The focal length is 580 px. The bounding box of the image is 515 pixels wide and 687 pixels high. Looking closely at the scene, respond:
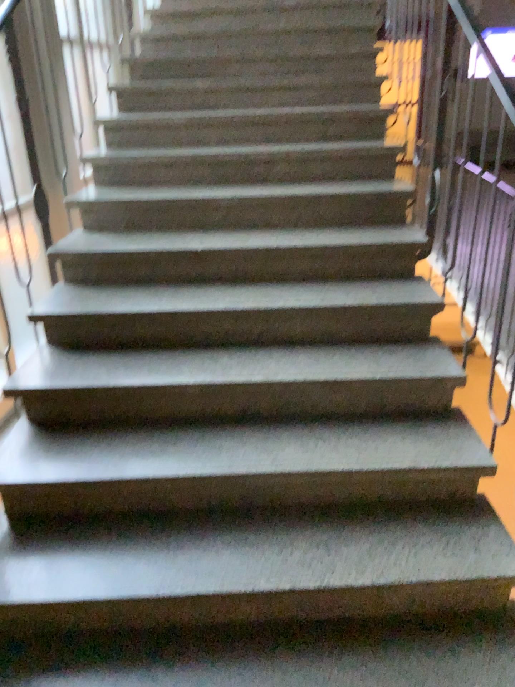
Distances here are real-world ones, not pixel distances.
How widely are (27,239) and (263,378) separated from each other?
3.48 ft

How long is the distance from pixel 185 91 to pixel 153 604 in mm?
2758

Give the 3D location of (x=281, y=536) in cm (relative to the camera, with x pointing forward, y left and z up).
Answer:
(173, -8, -60)

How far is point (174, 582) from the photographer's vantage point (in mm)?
1592

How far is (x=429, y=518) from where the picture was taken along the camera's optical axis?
1.78 m

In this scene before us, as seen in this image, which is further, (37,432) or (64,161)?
(64,161)

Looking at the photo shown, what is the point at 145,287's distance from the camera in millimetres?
2447

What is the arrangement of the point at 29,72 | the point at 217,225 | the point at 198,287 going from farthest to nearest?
the point at 29,72 → the point at 217,225 → the point at 198,287

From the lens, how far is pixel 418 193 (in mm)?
2521

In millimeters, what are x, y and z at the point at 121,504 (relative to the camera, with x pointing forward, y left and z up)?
(1831, 432, -536)

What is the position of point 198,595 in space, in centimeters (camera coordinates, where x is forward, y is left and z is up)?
(159, 16, -72)

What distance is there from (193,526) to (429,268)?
1.40 metres

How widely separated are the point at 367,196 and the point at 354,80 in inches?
38.1

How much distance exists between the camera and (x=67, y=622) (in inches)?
63.5

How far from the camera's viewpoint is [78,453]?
1.89 metres

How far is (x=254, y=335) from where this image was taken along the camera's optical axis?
2.28 metres

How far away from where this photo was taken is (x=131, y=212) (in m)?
2.71

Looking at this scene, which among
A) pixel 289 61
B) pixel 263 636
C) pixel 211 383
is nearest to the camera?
pixel 263 636

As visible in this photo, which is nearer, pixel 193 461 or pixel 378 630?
pixel 378 630

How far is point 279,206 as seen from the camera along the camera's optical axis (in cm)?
269

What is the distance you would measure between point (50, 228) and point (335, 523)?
2.61 m

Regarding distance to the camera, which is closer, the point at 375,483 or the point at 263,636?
the point at 263,636

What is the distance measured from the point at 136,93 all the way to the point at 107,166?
754 mm
